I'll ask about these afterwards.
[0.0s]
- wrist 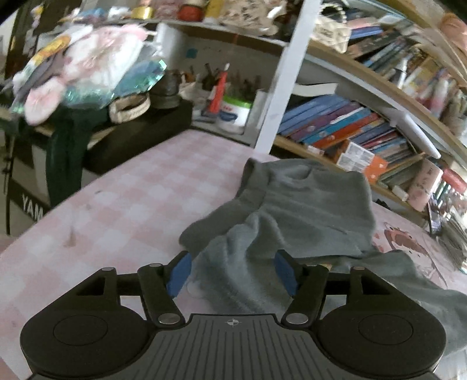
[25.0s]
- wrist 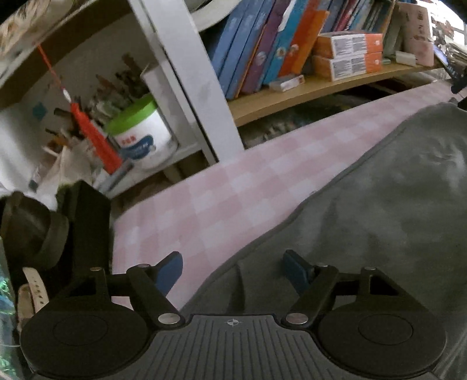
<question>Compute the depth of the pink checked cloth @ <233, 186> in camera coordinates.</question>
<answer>25.7 centimeters</answer>
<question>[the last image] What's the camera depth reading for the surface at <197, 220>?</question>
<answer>24.1 centimeters</answer>
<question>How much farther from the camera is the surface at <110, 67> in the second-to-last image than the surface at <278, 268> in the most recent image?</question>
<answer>13.0 centimeters</answer>
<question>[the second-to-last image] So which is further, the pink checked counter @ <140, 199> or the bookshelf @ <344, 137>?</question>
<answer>the bookshelf</answer>
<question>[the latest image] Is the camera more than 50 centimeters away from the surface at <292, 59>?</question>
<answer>no</answer>
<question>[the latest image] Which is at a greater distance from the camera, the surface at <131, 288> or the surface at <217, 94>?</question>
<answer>the surface at <217, 94></answer>
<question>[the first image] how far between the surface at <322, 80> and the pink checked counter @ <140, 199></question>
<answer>69.6 centimeters</answer>
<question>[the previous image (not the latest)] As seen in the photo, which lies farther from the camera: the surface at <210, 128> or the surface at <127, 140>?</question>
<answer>the surface at <210, 128></answer>
